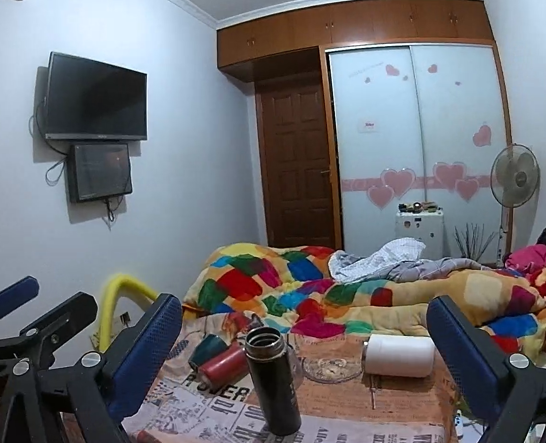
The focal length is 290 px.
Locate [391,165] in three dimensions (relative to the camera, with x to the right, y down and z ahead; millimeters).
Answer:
(945, -453, 2181)

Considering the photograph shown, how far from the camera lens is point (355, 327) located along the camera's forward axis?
0.840 meters

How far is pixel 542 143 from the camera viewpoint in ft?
4.025

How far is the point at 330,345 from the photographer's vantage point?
74.5 centimetres

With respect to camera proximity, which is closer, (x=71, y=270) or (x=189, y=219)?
(x=71, y=270)

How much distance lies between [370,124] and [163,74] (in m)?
1.661

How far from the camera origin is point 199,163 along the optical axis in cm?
233.4

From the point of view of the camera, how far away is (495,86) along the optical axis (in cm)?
167.9

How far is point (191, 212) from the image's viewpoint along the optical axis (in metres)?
2.216

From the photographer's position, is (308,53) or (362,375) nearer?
(362,375)

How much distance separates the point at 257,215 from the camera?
3.366 m

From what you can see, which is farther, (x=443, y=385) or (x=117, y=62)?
(x=117, y=62)

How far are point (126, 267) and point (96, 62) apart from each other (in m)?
1.172

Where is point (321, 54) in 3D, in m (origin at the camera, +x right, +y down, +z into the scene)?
(0.384, -1.416, 2.162)

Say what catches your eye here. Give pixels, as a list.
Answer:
- glass dish (332, 367)

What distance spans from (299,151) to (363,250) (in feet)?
4.247

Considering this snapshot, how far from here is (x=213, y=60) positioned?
7.986ft

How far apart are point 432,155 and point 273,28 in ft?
5.900
